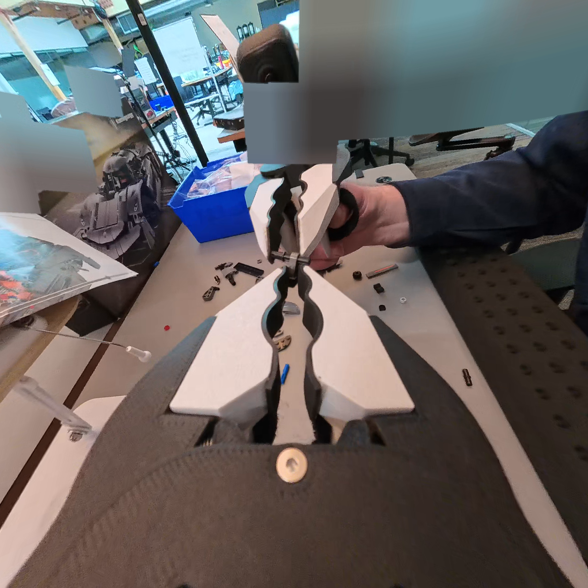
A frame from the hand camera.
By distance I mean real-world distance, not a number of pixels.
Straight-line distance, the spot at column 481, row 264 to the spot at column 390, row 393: 334 millimeters.
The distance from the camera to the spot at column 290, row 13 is 3960 millimeters.
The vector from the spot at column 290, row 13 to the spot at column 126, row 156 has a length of 5478 millimeters.
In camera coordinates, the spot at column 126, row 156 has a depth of 492 millimeters.
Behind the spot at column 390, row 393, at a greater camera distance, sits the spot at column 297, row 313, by 288 millimeters.
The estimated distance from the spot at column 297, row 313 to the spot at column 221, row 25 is 2277 millimeters.
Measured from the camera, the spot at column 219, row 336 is 85 millimeters away.
